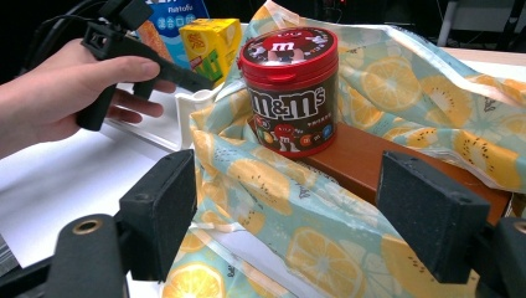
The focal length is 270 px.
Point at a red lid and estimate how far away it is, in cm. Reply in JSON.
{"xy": [289, 56], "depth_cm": 15.9}
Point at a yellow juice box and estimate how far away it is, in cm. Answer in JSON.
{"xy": [211, 35], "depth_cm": 30.5}
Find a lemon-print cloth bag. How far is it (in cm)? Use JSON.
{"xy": [443, 108], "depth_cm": 20.6}
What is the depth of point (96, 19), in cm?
26.4
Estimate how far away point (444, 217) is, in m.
0.067
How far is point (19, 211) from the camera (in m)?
0.277
